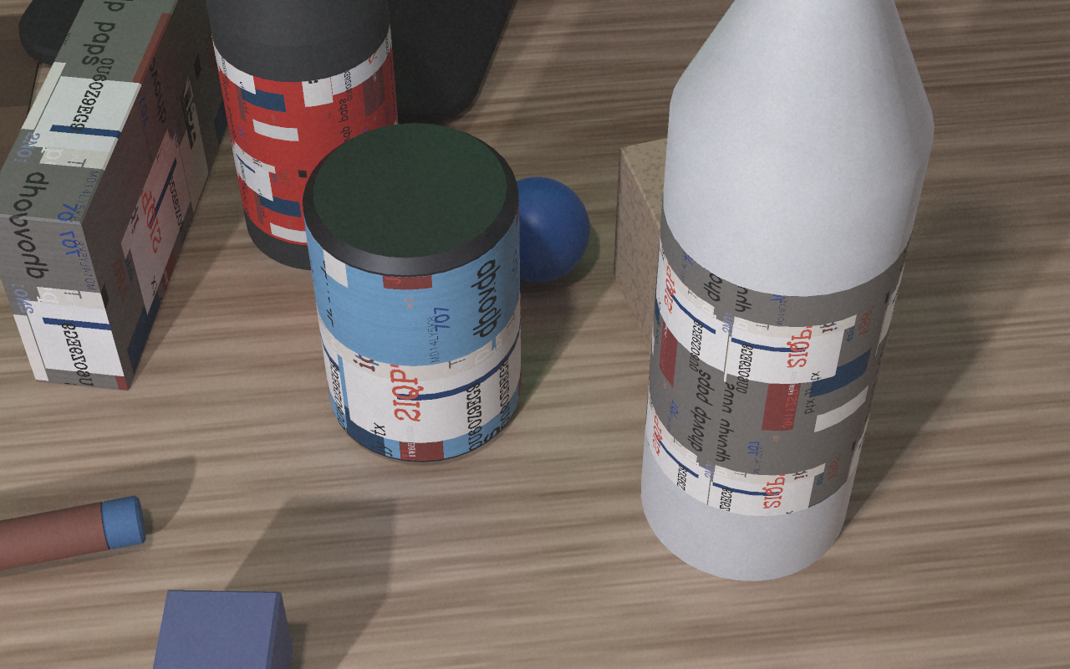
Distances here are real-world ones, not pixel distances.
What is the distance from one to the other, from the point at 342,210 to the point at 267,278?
13.9 cm

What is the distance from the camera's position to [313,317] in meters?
0.693

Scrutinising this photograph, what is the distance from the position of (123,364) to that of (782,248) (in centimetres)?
28.9

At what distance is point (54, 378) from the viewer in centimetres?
66.7

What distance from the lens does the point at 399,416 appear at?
620mm

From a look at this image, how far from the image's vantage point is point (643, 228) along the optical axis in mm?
648

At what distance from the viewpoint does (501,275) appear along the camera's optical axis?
588 millimetres

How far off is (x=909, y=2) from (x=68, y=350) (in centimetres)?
43.1

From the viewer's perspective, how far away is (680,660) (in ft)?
1.932

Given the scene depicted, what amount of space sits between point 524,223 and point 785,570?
171mm

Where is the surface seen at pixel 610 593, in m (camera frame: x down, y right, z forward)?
(0.092, 0.027, 0.607)

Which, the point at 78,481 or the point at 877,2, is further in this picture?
the point at 78,481

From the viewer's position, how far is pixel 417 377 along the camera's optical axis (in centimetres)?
60.3

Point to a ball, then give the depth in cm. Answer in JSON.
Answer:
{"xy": [550, 229], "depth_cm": 67.5}

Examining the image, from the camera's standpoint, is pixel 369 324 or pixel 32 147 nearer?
pixel 369 324

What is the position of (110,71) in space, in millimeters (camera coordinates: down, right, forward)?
(-100, -161, 651)

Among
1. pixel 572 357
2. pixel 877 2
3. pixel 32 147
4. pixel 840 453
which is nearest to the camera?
pixel 877 2

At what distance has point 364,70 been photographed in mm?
644
